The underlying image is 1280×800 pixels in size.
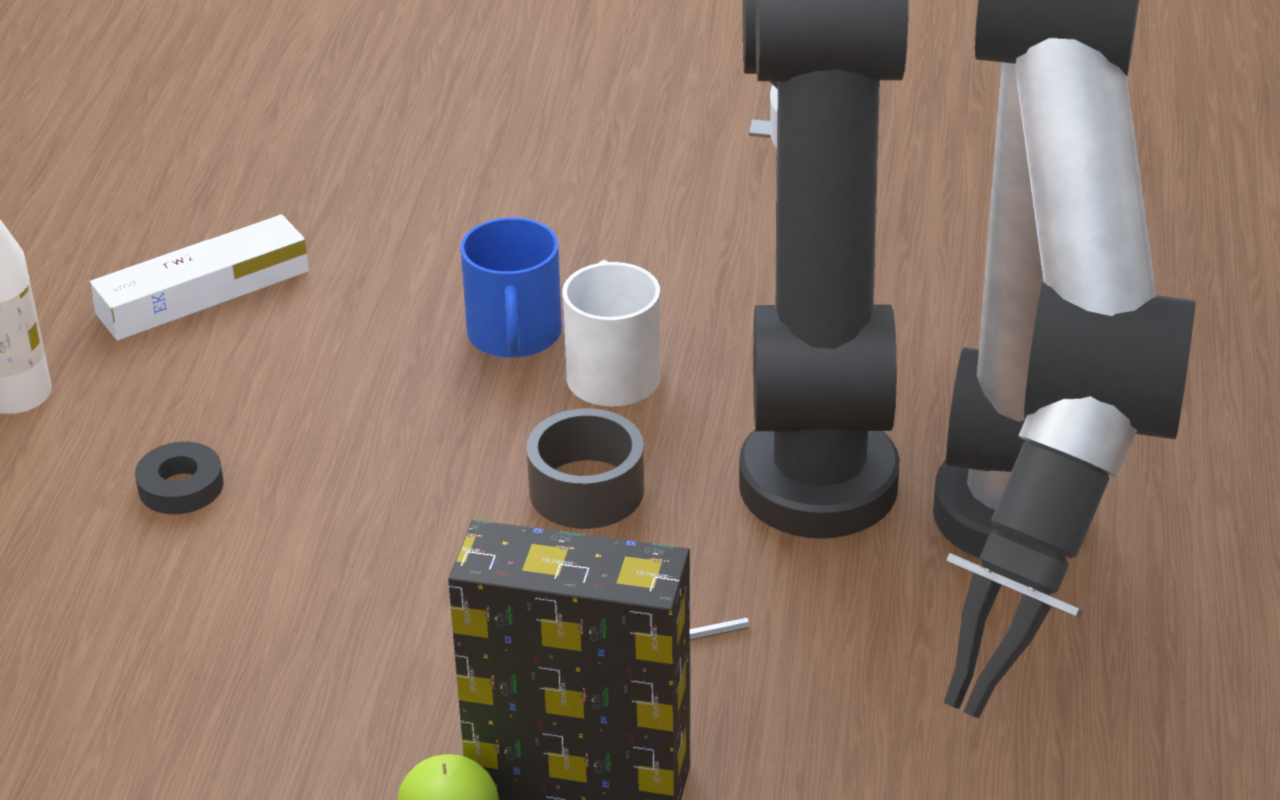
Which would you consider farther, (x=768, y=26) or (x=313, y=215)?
(x=313, y=215)

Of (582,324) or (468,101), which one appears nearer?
(582,324)

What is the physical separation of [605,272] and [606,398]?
0.11 meters

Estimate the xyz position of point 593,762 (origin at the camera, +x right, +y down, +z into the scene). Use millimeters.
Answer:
(-32, 249, 1690)

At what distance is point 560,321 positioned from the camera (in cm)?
215.7

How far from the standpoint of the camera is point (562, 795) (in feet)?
5.64

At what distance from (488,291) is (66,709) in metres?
0.52

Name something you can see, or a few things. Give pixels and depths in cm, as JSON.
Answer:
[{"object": "mug", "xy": [511, 287], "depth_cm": 208.5}]

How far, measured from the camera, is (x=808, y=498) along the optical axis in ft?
6.34

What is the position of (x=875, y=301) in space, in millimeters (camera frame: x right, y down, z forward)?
(210, -88, 2194)

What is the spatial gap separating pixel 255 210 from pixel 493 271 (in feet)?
1.13

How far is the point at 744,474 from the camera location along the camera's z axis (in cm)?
196.2

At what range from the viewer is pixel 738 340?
2153 millimetres

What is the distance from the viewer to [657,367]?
6.859 ft

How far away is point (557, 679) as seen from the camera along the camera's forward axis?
1.65 metres

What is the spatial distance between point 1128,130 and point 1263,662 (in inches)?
18.05

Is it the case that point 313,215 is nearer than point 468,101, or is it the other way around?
point 313,215

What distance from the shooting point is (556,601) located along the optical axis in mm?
1601
